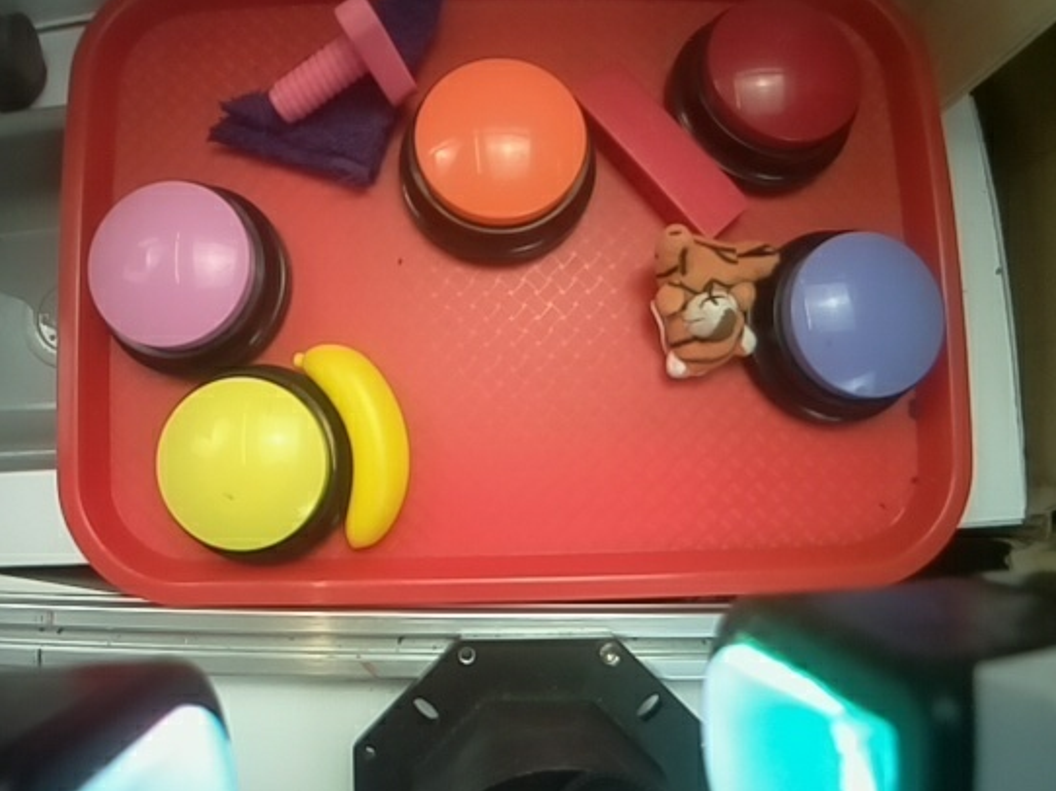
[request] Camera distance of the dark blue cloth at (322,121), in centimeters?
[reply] 28.0 cm.
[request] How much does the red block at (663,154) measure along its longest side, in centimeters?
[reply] 9.1 cm.
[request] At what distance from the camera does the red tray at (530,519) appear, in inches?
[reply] 11.4 in.
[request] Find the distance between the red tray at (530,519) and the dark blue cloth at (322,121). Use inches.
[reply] 7.9 in.
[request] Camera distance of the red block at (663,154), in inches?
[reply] 11.0 in.
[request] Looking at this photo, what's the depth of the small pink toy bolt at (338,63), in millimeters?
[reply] 260 mm.
